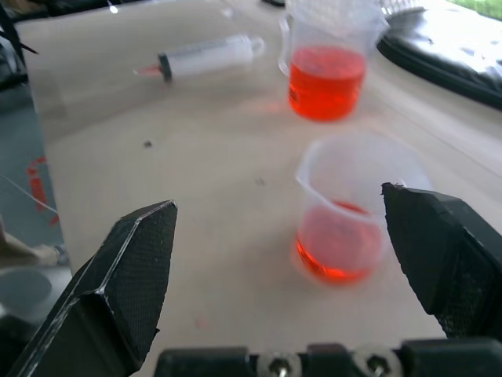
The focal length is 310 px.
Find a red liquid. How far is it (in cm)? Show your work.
Pixel: (316, 100)
Opposite edges: (290, 80), (360, 87)
Size in pixels = √((360 - 290)² + (87 - 80)²) = 70 px
True size ≈ 7.5 cm
Distance = focal length · true size / size in pixels = 310 · 7.5 / 70 = 33.2 cm
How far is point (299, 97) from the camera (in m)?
0.345
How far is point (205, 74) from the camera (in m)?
0.415
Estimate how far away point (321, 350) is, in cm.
5.6
